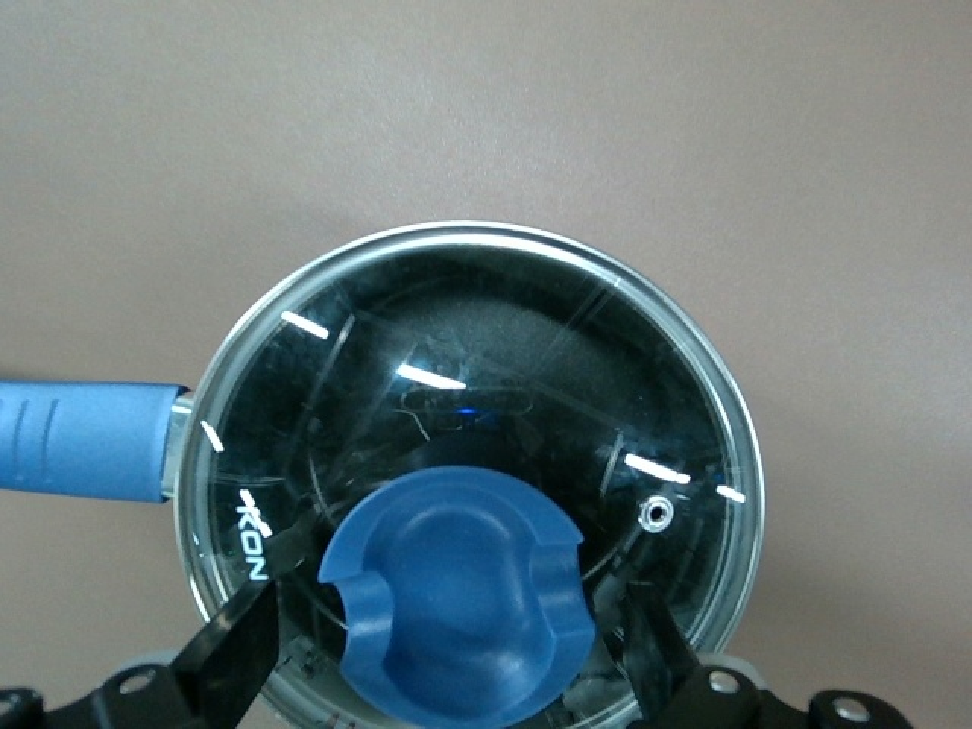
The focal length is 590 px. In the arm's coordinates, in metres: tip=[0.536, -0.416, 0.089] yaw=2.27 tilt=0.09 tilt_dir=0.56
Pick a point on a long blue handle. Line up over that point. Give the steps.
Long blue handle: pixel (76, 439)
Spot straight below the gripper: (453, 593)
Error right in the image ≈ -0.113 m
Error up in the image ≈ 0.041 m
Image right, in the arm's axes = (cos(yaw), sin(yaw)) = (cos(2.27), sin(2.27)) = (-0.644, 0.765)
Image up, in the arm's axes = (-sin(yaw), cos(yaw)) = (-0.765, -0.644)
Move = error right · image right + error up · image up = -0.113 · (-0.644, 0.765) + 0.041 · (-0.765, -0.644) = (0.041, -0.113) m
Target = tip + move = (0.536, -0.416) + (0.041, -0.113) = (0.577, -0.529) m
Distance to move = √(0.041² + (-0.113)²) = 0.120 m
Lined up already (within 0.02 m)? 0.120 ≥ 0.02, so no
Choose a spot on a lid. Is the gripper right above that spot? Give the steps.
Lid: pixel (483, 345)
Spot straight below the gripper: (453, 593)
Error right in the image ≈ 0.010 m
Error up in the image ≈ 0.066 m
Image right, in the arm's axes = (cos(yaw), sin(yaw)) = (cos(2.27), sin(2.27)) = (-0.644, 0.765)
Image up, in the arm's axes = (-sin(yaw), cos(yaw)) = (-0.765, -0.644)
Move = error right · image right + error up · image up = 0.010 · (-0.644, 0.765) + 0.066 · (-0.765, -0.644) = (-0.057, -0.035) m
Target = tip + move = (0.536, -0.416) + (-0.057, -0.035) = (0.479, -0.451) m
Distance to move = √((-0.057)² + (-0.035)²) = 0.067 m
Lined up (within 0.02 m)? 0.067 ≥ 0.02, so no
